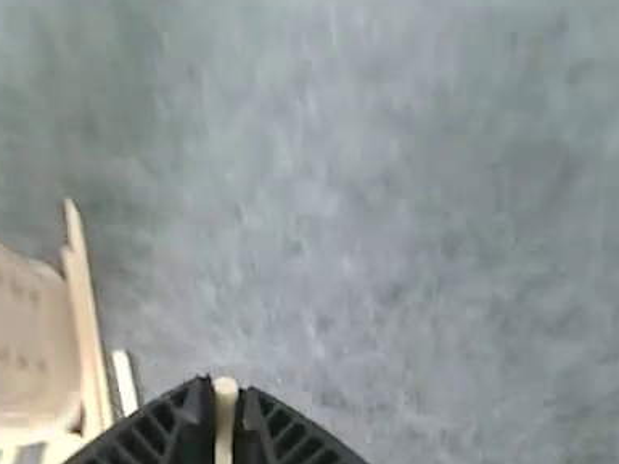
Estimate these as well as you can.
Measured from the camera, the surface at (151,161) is 32 cm away.
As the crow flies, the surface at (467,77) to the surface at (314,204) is 9 cm.
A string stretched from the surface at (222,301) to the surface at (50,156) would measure 10 cm.
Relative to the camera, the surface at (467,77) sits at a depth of 32 cm.
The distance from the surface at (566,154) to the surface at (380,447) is 14 cm.
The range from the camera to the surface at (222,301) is 30 cm.
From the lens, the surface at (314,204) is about 31 cm away.
